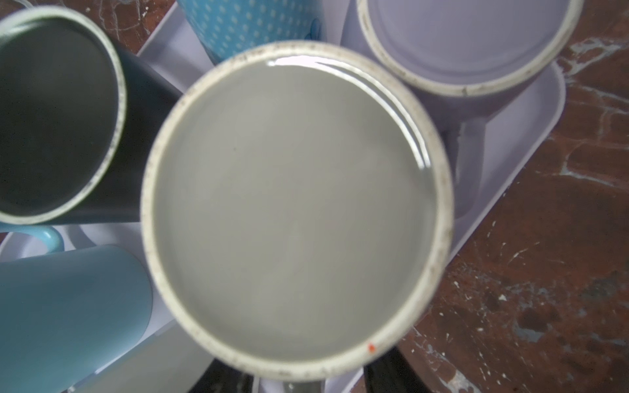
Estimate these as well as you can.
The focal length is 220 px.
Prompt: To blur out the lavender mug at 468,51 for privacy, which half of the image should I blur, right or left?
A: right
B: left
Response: A

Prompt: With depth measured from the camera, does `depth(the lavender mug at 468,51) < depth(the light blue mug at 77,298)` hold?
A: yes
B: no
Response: A

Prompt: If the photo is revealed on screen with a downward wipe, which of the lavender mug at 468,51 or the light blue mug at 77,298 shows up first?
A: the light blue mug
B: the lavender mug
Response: B

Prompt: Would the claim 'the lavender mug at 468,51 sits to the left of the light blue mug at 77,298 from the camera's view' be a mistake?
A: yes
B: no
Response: A

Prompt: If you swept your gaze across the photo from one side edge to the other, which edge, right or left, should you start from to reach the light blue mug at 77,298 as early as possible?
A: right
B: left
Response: B

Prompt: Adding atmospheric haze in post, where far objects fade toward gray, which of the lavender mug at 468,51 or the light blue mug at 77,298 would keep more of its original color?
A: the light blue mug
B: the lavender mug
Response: B

